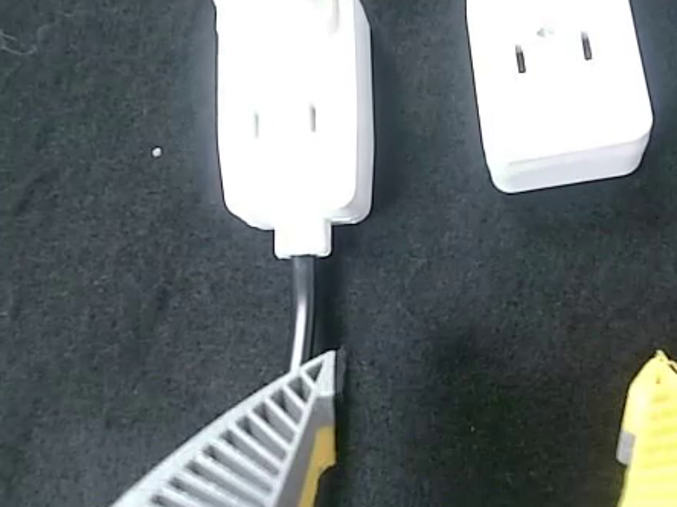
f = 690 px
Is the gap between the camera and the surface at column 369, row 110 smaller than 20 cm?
yes
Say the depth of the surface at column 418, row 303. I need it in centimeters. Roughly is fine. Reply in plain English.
Looks like 15 cm.
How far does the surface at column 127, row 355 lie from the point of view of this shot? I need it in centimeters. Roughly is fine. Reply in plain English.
Somewhere near 16 cm.
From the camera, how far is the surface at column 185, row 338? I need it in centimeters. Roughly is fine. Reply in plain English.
Close to 16 cm.
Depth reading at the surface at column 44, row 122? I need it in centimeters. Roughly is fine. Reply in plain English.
18 cm.
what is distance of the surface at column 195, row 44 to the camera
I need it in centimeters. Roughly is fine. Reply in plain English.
It's roughly 17 cm from the lens.
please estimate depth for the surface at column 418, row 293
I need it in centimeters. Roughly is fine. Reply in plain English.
Roughly 15 cm.
